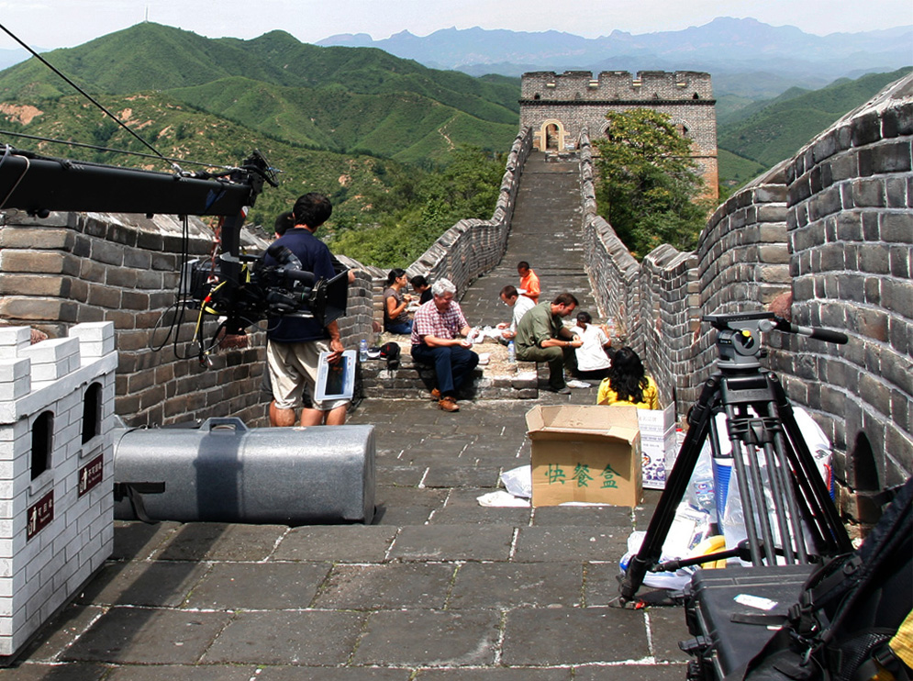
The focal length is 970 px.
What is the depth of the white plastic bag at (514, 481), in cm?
581.2
